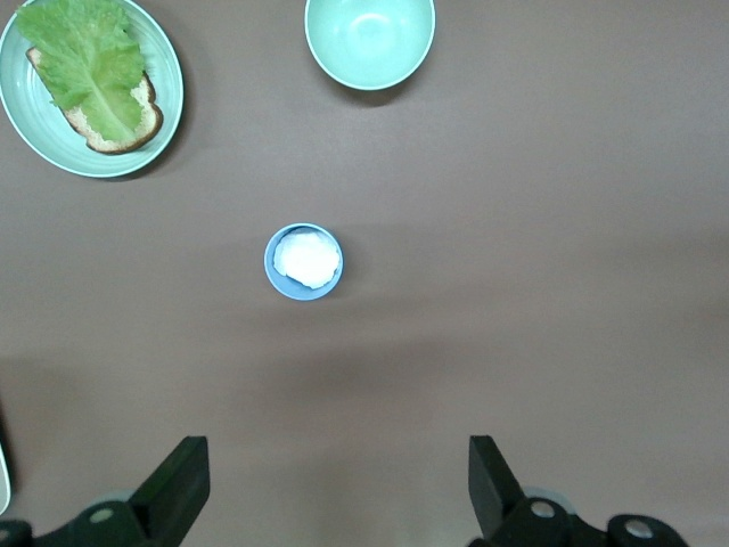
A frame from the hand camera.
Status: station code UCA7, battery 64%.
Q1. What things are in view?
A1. A plate with lettuce on bread, an empty mint-green bowl, a small blue cup with something white in it, part of a pale object at the left edge, and two black gripper fingers are in view.

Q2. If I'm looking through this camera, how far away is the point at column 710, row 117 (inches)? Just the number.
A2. 20.4

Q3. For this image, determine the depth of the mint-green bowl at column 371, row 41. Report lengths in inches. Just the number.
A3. 19.2

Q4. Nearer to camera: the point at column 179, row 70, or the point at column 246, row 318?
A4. point at column 179, row 70

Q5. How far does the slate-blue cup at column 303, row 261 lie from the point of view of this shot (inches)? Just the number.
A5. 21.1

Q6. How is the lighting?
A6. The lighting is fairly even, with soft shadows and faint reflections on the grey-brown surface.

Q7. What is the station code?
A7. The station code is UCA7.

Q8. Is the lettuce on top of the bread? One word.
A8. Yes

